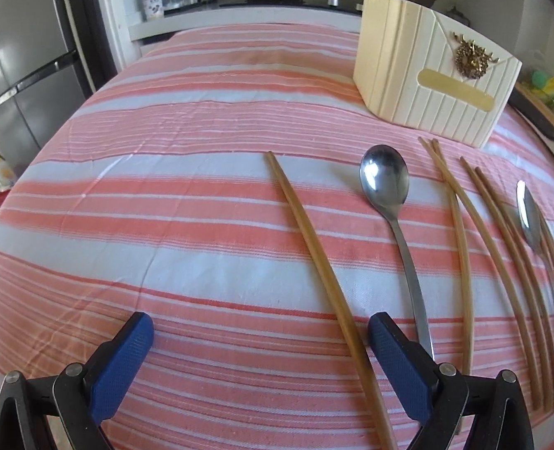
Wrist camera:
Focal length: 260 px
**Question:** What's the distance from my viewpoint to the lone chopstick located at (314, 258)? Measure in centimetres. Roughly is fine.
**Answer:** ~13 centimetres

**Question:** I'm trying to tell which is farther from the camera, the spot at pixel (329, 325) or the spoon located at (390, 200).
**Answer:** the spoon located at (390, 200)

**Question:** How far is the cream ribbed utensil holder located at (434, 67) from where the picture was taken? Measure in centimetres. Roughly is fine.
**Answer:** ~16 centimetres

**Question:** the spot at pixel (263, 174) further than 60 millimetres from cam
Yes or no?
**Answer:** yes

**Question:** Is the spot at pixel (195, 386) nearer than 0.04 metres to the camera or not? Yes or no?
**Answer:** no

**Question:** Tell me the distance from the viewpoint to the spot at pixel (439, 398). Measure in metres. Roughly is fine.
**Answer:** ~0.05 metres

